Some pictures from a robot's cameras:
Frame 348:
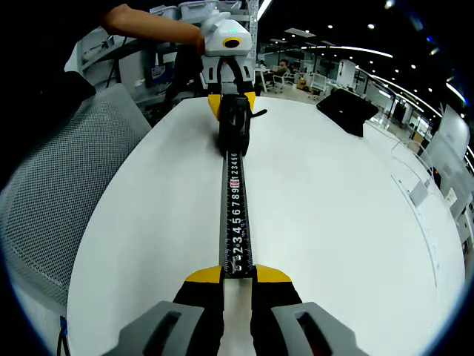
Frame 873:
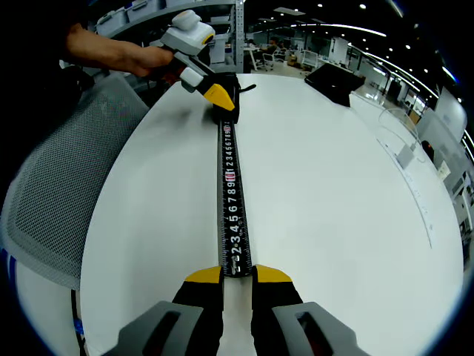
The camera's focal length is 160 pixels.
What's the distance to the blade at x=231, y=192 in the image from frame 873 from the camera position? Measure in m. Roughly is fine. 0.16 m
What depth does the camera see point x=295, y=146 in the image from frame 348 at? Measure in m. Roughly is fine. 0.28 m
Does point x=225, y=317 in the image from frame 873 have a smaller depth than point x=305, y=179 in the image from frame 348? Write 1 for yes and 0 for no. 1
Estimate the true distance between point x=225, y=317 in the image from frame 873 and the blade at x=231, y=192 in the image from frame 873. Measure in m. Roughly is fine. 0.12 m
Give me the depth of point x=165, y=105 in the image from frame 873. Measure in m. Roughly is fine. 0.33 m
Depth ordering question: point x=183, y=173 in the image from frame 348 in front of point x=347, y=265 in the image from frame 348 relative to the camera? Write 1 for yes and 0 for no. 0
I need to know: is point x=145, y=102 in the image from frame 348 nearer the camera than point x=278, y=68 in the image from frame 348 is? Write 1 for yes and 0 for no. 1
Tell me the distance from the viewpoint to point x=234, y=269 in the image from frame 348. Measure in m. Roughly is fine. 0.11 m
